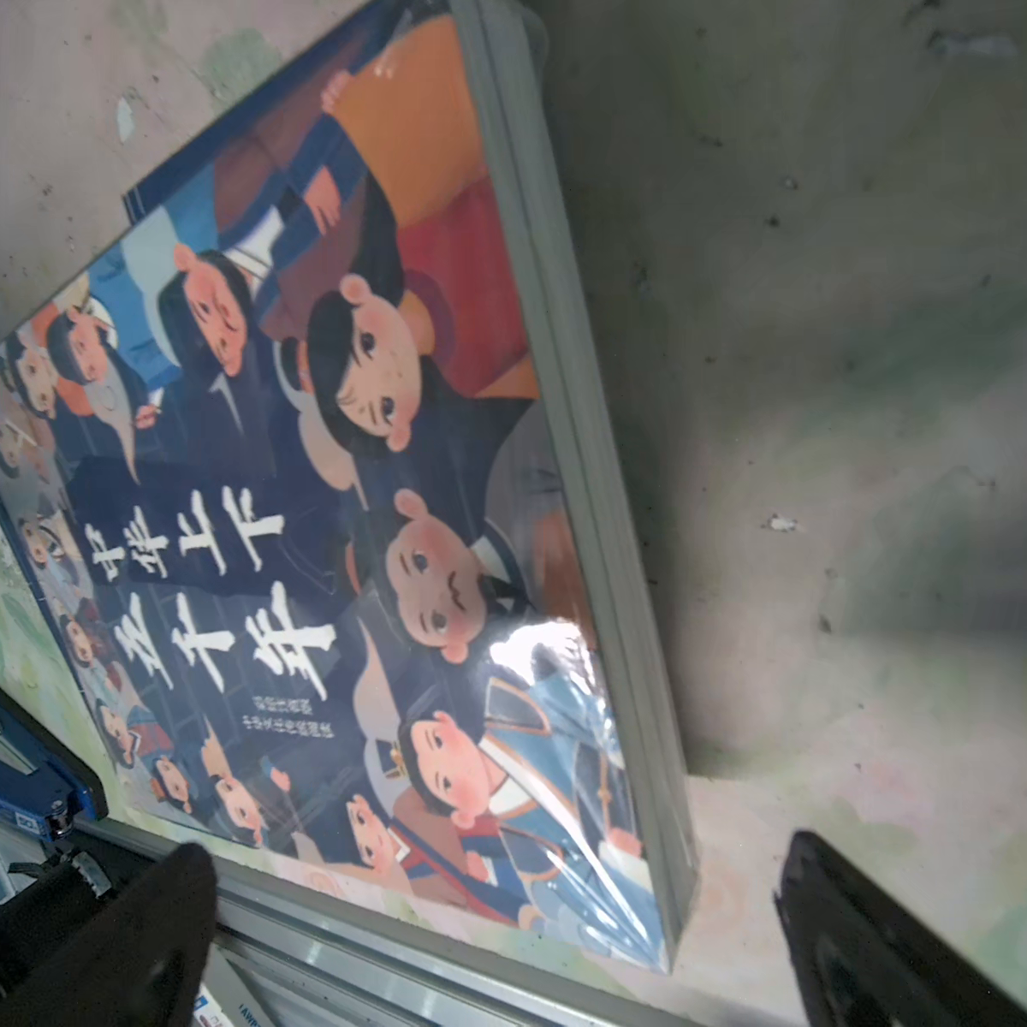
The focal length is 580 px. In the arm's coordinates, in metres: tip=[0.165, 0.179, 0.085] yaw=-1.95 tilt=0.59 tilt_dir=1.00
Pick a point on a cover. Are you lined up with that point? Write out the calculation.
Cover: at (272, 476)
Where the gripper would land: (557, 763)
Gap right in the image: about -0.077 m
Gap up in the image: about 0.044 m
Image right, in the arm's axes = (cos(yaw), sin(yaw)) = (cos(-1.95), sin(-1.95)) = (-0.370, -0.929)
Image up, in the arm's axes = (-sin(yaw), cos(yaw)) = (0.929, -0.370)
Move = gap right * image right + gap up * image up = -0.077 * (-0.370, -0.929) + 0.044 * (0.929, -0.370) = (0.069, 0.055) m
Target = tip + move = (0.165, 0.179) + (0.069, 0.055) = (0.234, 0.234) m
Length of the move = sqrt(0.069^2 + 0.055^2) = 0.088 m
Lined up (within 0.02 m)? 0.088 >= 0.02, so no
